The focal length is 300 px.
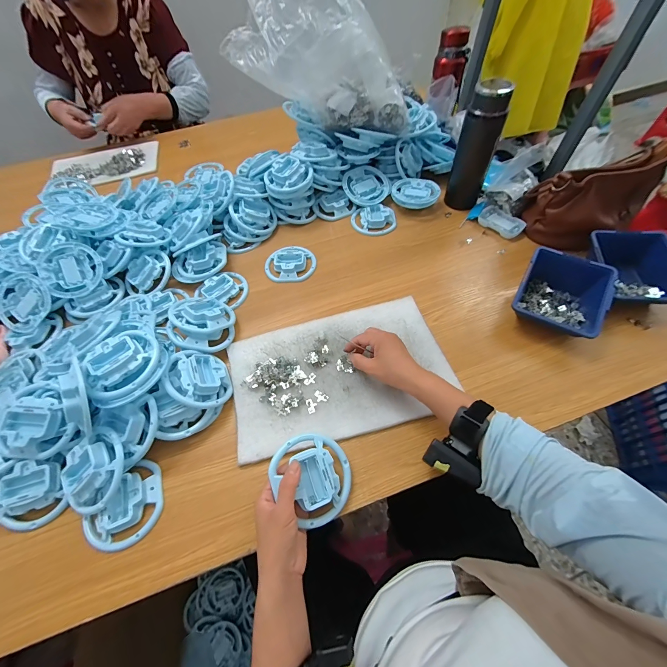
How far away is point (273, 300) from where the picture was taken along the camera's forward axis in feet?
1.89

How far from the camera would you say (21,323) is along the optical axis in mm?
541

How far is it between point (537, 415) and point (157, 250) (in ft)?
2.39

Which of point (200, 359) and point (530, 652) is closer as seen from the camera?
point (530, 652)

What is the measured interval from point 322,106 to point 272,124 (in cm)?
42.8

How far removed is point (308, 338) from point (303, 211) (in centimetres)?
33.5

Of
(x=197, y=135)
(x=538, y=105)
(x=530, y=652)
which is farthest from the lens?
(x=538, y=105)

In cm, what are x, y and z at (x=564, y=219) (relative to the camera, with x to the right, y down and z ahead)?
(41.9, -20.6, 54.5)

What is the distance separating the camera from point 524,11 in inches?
49.12

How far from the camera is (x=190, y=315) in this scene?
484 mm

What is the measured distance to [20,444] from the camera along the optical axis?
1.263 ft

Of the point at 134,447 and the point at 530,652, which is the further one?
the point at 134,447

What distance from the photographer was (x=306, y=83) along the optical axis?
2.068 ft

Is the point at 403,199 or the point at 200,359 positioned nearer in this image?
the point at 200,359

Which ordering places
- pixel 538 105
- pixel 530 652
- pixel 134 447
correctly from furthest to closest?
1. pixel 538 105
2. pixel 134 447
3. pixel 530 652

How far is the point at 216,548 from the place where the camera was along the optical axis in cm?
36.2

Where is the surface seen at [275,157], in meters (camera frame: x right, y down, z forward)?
(-0.125, -0.381, 0.650)

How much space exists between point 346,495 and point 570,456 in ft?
0.81

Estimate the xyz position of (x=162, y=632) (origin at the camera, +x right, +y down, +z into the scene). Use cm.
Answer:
(-43.3, 75.7, 76.1)

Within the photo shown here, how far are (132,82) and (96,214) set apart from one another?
70.0 centimetres

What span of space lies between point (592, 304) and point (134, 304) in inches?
30.80

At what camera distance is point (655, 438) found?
0.88m

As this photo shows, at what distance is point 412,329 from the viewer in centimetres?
51.1
